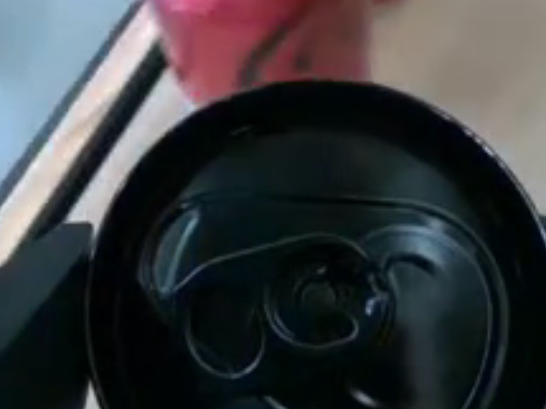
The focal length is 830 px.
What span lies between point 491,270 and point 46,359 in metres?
0.050

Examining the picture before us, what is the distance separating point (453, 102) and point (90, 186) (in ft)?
0.464

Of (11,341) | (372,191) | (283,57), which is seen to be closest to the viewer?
(11,341)

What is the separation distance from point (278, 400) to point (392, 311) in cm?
1.6

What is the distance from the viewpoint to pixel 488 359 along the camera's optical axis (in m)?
0.095

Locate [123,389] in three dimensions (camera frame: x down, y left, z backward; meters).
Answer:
(0.021, 0.017, -0.095)

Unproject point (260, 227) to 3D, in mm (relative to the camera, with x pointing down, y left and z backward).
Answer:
(2, 2, -99)

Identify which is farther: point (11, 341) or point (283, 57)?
point (283, 57)

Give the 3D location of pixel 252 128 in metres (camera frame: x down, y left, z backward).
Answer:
(-0.010, 0.003, -0.102)

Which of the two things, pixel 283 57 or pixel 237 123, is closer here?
pixel 237 123

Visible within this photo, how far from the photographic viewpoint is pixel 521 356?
95mm

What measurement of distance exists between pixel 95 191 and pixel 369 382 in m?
0.229

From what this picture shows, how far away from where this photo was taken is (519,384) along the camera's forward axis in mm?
94

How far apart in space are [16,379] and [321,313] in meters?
0.035

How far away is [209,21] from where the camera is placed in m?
0.208

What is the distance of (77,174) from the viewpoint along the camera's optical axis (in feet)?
1.075

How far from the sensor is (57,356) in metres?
0.088

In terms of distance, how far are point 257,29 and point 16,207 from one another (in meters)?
0.168

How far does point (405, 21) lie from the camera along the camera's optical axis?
1.067 feet

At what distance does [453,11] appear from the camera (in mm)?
325

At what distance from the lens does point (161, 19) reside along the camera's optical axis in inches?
8.79

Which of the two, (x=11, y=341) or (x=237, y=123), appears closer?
(x=11, y=341)

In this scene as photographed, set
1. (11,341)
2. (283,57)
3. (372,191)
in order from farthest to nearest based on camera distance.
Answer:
(283,57), (372,191), (11,341)
